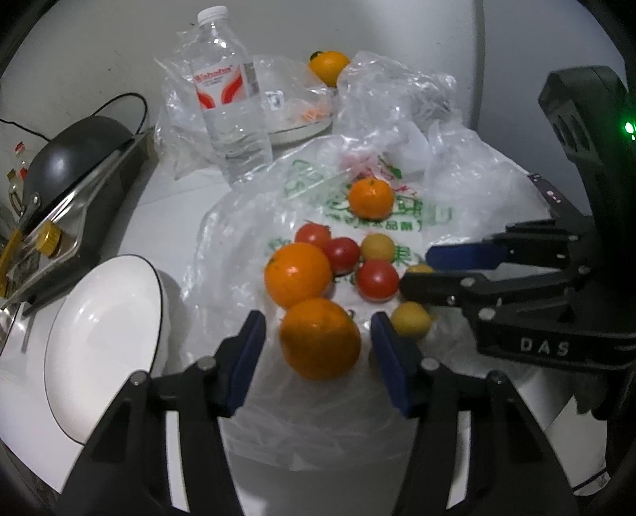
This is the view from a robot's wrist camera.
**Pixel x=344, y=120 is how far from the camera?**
around 8.9 inches

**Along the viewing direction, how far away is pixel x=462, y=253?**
around 5.5 inches

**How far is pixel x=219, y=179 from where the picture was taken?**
around 12.4 inches

